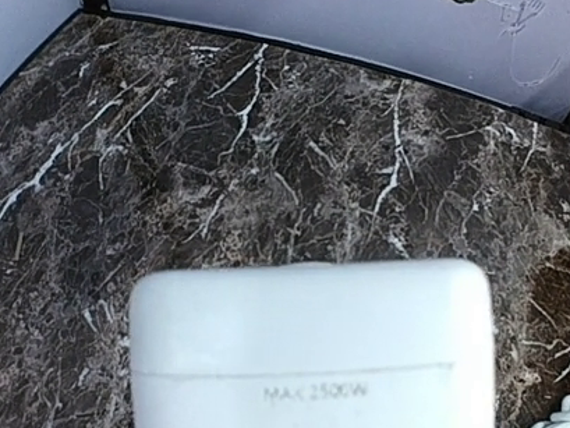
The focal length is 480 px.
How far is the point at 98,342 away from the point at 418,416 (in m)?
0.35

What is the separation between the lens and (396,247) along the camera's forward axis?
414 mm

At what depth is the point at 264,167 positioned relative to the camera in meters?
0.46

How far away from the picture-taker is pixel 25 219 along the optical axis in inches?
16.65

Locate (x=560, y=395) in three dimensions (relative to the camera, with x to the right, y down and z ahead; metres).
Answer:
(0.231, 0.151, 0.335)

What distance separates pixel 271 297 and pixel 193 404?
19mm

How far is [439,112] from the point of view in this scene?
1.680ft

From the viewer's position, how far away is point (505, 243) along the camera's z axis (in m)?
0.42

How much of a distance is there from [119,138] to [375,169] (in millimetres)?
266

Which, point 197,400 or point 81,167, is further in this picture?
point 81,167

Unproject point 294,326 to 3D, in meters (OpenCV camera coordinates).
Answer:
(0.001, 0.015, 0.063)

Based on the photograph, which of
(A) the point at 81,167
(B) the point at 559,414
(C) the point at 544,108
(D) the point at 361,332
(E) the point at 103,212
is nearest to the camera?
(D) the point at 361,332

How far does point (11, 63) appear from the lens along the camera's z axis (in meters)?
0.56

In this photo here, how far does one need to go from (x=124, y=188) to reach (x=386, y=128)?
0.27 meters

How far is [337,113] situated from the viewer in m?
0.50

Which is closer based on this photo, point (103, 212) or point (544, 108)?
point (103, 212)

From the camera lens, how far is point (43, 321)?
1.204ft

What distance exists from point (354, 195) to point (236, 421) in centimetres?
39.2

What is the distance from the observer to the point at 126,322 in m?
0.37

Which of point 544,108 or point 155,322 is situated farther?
point 544,108

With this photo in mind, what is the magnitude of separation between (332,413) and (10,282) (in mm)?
416

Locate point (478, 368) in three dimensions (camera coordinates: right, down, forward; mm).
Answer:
(28, 22, 62)

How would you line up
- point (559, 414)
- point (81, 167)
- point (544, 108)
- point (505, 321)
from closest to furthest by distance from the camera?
point (559, 414)
point (505, 321)
point (81, 167)
point (544, 108)
